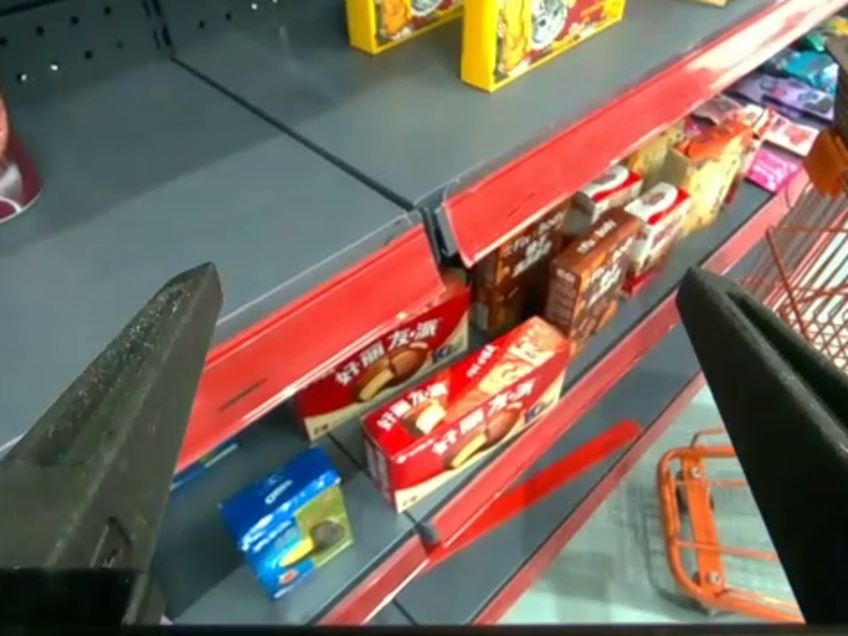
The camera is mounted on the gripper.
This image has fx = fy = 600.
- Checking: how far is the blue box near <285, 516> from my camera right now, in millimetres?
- Approximately 488 millimetres.
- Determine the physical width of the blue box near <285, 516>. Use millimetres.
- 92 millimetres
